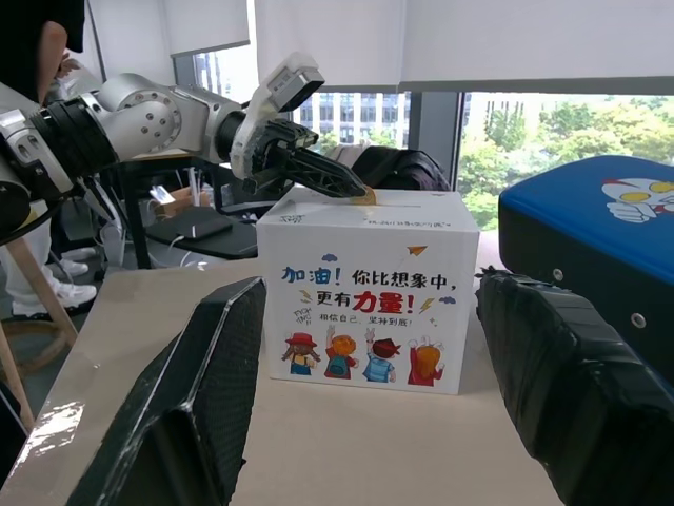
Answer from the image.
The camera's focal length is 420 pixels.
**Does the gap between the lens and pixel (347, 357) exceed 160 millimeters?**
yes

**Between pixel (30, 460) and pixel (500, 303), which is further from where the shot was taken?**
pixel (30, 460)

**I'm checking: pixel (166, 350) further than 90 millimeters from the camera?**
no

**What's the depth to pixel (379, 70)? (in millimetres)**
roughly 891 millimeters

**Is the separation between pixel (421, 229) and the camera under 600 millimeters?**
yes

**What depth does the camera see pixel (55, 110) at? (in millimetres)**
roughly 314 millimeters

